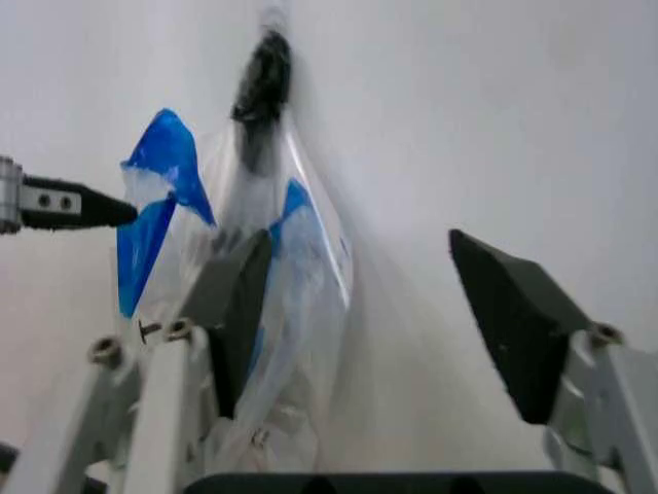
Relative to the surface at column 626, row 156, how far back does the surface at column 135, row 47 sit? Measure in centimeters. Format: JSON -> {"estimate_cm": 11.7}
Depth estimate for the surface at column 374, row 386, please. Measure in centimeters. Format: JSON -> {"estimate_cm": 44.2}
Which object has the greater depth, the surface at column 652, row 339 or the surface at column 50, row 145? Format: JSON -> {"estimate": "surface at column 50, row 145"}
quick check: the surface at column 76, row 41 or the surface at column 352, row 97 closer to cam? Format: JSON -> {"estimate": "surface at column 352, row 97"}
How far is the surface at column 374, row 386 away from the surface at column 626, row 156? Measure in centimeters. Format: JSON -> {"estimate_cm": 33.4}
